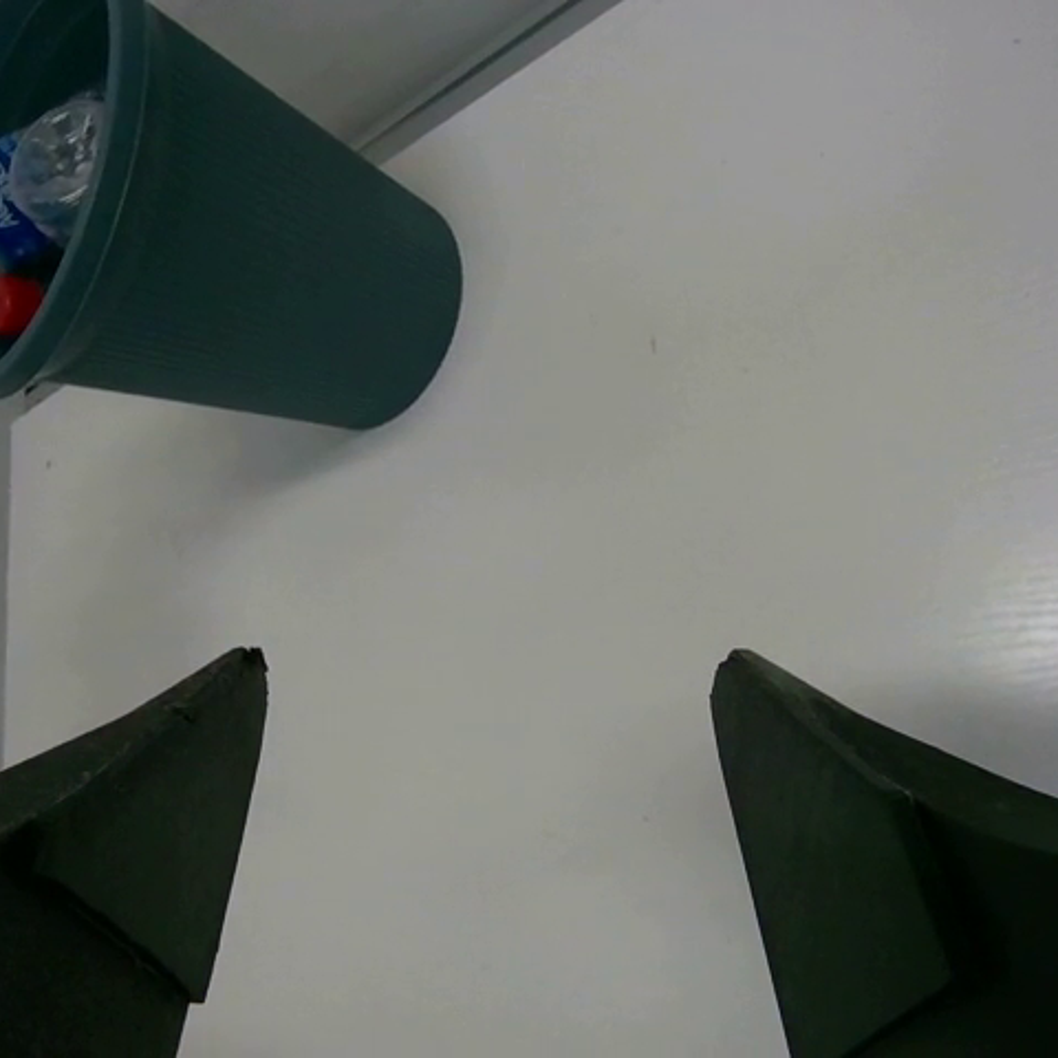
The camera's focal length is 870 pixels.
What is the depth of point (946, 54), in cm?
38.3
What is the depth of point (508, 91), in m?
0.552
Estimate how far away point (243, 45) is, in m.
0.594
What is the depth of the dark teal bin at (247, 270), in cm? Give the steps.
Real size: about 17.4 cm
Edges: (187, 400), (214, 53)
Size in the image = sqrt((214 - 187)^2 + (400 - 53)^2) = 348 px
Distance = focal length * real size / size in the image = 870 * 17.4 / 348 = 43.5 cm
